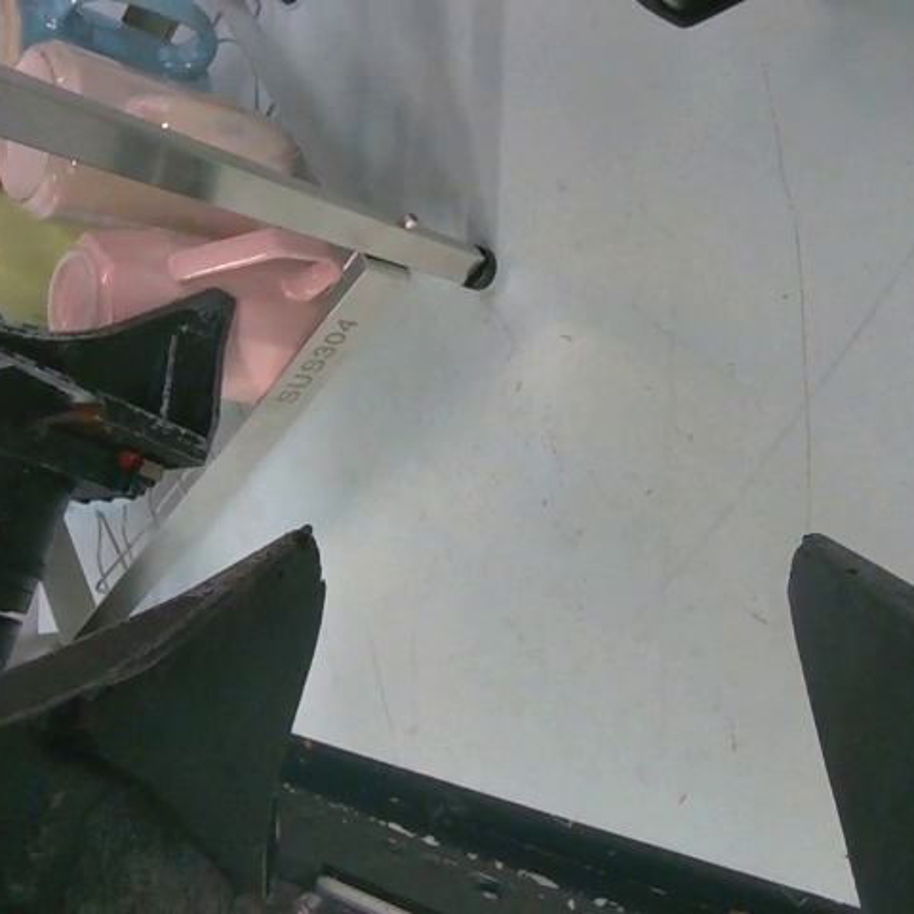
### Turn the image a quarter turn anticlockwise: which of the pink mug at (132, 267) or the light blue cup at (178, 58) is then nearer the left-hand edge?
A) the light blue cup B) the pink mug
A) the light blue cup

### Counting everything to the gripper's right as seen by the camera, is the pink mug at (132, 267) one of the things counted?
A) no B) yes
A) no

